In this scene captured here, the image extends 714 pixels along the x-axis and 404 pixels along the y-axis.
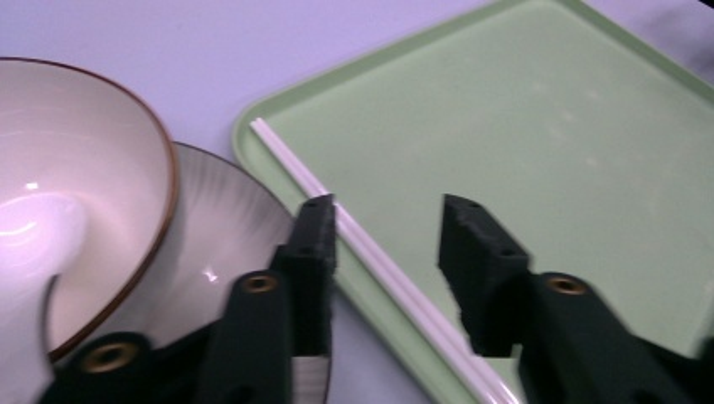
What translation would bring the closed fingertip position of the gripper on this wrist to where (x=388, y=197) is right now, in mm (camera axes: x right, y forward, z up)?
(8, 100, 10)

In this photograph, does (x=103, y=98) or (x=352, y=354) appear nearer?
(x=103, y=98)

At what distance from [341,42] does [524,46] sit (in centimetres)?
16.6

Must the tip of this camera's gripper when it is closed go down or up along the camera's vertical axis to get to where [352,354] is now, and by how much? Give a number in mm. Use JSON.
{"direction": "down", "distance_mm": 63}

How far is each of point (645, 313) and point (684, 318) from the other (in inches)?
0.95

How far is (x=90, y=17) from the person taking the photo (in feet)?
0.823

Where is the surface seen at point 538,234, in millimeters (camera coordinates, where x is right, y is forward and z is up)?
(108, 218, -19)

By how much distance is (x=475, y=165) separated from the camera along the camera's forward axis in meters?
0.238

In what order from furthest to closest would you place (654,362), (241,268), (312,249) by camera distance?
(241,268)
(312,249)
(654,362)

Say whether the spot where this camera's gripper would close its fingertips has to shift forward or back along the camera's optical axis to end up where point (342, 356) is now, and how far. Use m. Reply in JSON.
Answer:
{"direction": "forward", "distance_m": 0.053}

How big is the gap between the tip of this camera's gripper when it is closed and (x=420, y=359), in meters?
0.086

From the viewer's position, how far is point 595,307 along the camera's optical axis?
6.3 cm

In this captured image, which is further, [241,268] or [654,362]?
[241,268]

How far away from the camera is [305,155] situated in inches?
8.58

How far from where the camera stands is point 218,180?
17.2 centimetres

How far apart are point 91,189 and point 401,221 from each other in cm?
14.7

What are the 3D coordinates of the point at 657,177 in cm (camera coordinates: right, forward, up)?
(21.8, 26.3, 1.8)

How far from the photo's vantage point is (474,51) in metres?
0.304

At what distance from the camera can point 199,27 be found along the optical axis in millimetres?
265

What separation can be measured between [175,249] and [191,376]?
0.068m

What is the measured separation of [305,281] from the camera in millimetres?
76

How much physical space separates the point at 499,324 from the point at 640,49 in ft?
1.301

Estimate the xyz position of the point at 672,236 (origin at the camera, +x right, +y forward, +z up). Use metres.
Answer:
(0.206, 0.236, -0.022)

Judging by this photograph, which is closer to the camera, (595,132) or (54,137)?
(54,137)

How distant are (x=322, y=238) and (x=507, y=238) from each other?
1.60 inches

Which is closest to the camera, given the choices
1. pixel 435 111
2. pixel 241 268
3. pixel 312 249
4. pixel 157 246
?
pixel 312 249

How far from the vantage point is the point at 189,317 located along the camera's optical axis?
15.8cm
